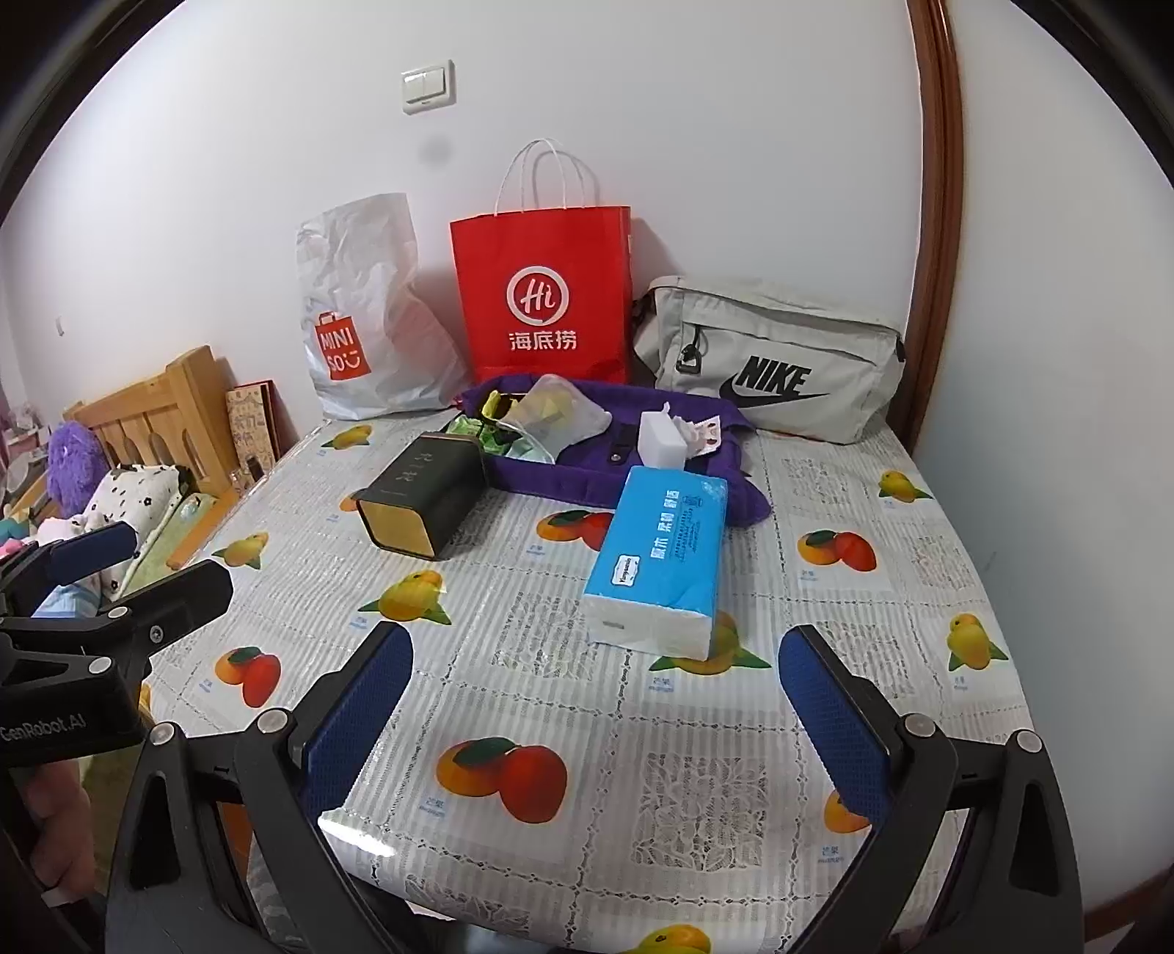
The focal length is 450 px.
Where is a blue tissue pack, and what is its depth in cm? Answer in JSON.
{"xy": [661, 562], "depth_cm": 30.9}
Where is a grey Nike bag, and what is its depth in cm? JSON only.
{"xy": [771, 360], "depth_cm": 51.5}
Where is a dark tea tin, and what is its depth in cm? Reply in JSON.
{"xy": [423, 503], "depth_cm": 37.0}
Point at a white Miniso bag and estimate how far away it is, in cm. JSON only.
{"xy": [367, 316], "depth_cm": 50.7}
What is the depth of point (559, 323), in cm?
58.2
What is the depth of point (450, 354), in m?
0.62
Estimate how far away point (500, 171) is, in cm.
55.0
